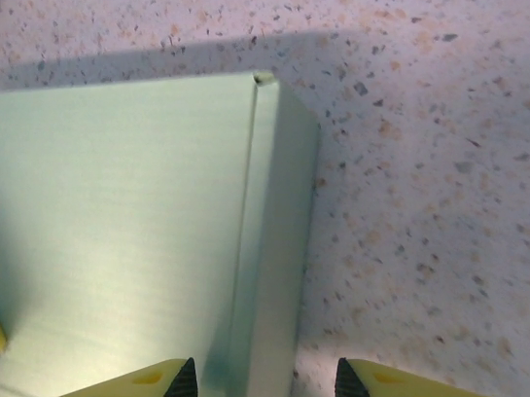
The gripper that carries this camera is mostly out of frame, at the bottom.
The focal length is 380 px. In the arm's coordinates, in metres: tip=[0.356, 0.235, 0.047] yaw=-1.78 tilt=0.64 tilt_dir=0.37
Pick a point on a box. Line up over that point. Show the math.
Box: pixel (127, 225)
Spot straight below the gripper: (296, 354)
Offset right in the image: about -0.042 m
Offset up in the image: about 0.039 m
Image right, in the arm's axes = (cos(yaw), sin(yaw)) = (cos(-1.78), sin(-1.78)) = (-0.208, -0.978)
Image up, in the arm's axes = (-sin(yaw), cos(yaw)) = (0.978, -0.208)
Move = offset right * image right + offset up * image up = -0.042 * (-0.208, -0.978) + 0.039 * (0.978, -0.208) = (0.047, 0.033) m
New position = tip + move = (0.356, 0.235) + (0.047, 0.033) = (0.403, 0.268) m
Distance to move = sqrt(0.047^2 + 0.033^2) = 0.057 m
Lined up before the move (within 0.02 m)? 0.057 >= 0.02, so no
